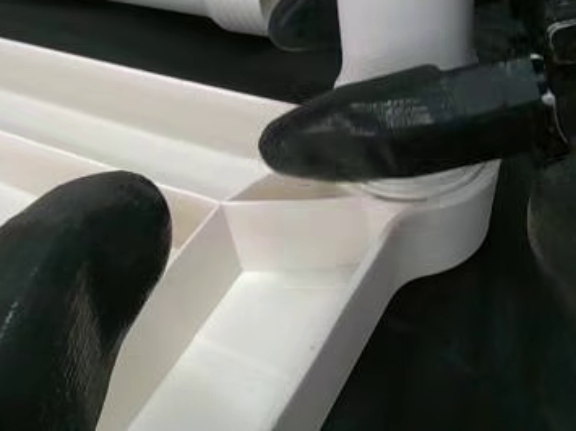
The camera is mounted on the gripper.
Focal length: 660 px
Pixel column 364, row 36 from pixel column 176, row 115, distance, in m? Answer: 0.095
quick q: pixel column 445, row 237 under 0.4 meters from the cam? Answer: yes
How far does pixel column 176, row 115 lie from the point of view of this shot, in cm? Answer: 23.1
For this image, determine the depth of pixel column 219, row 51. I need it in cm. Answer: 31.4
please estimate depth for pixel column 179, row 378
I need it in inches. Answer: 7.2
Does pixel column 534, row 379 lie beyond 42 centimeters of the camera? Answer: no
